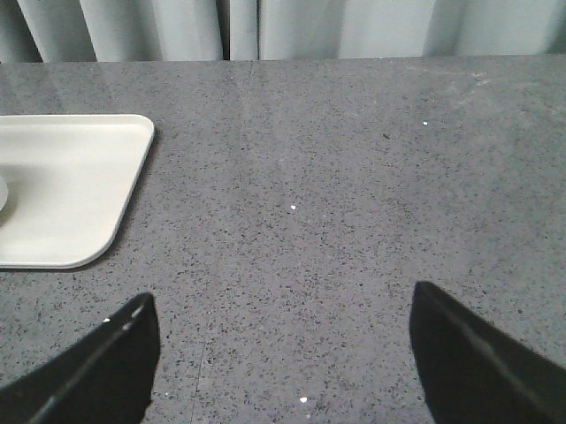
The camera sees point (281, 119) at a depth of 52.6cm.
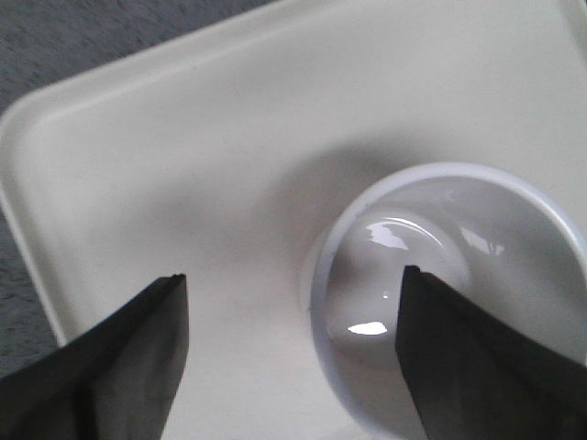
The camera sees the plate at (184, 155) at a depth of 22.1cm.
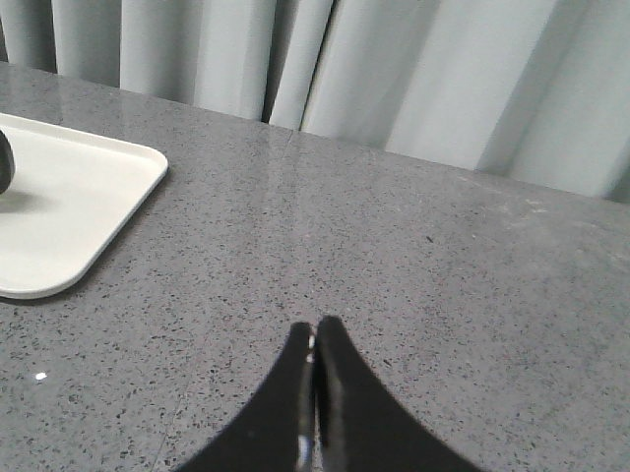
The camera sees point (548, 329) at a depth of 39.0cm.
